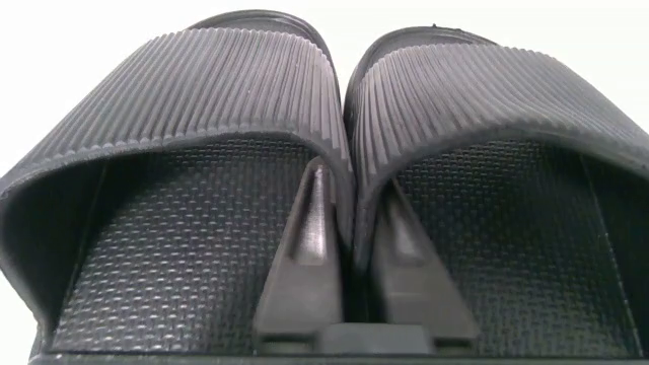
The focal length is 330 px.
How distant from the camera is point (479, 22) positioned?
23.2cm

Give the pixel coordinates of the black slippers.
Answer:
(219, 112)

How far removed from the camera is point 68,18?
0.28m

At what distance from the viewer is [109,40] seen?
0.931ft

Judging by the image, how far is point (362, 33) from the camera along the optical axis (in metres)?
0.24

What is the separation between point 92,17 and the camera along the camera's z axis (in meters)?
0.27

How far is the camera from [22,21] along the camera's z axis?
29.1 centimetres
